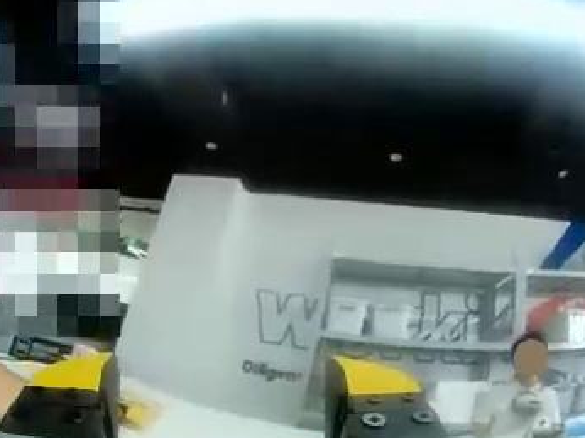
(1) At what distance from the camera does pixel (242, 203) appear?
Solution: It's 364.5 centimeters away.
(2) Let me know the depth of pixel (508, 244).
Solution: I'd estimate 324.2 centimeters.
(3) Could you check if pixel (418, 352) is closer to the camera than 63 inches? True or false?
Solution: false
